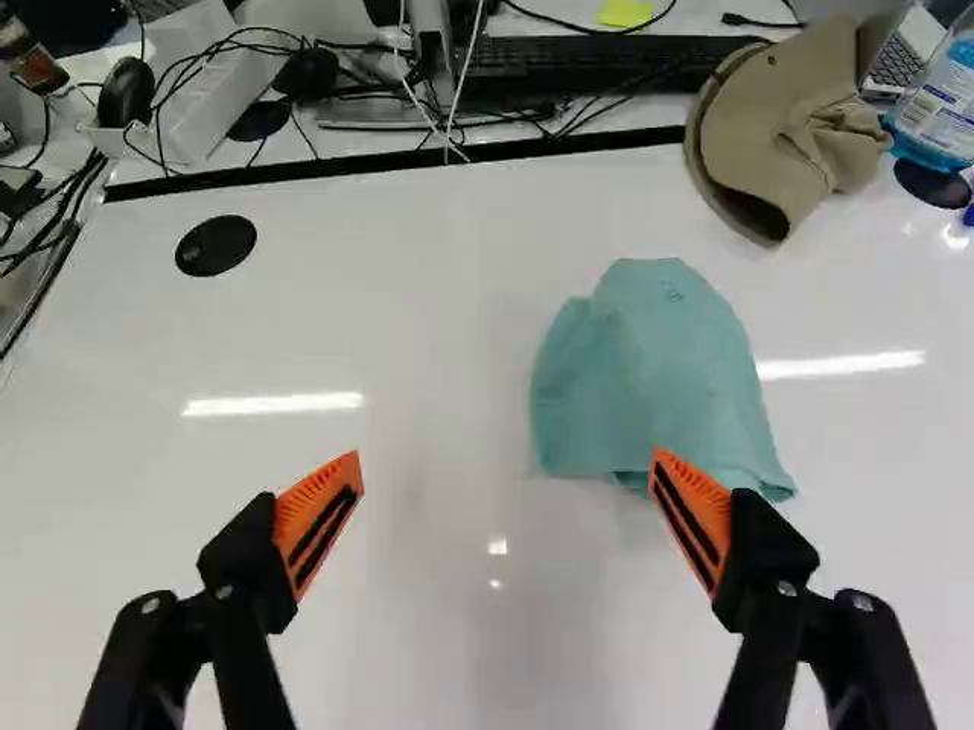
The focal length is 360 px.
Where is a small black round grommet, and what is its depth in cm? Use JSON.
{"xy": [215, 245], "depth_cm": 38.5}
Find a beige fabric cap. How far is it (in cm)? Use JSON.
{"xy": [792, 123], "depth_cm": 38.3}
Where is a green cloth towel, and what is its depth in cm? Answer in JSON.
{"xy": [655, 373], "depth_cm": 24.7}
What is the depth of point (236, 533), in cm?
11.1
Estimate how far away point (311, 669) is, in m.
0.225
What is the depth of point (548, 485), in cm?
26.9
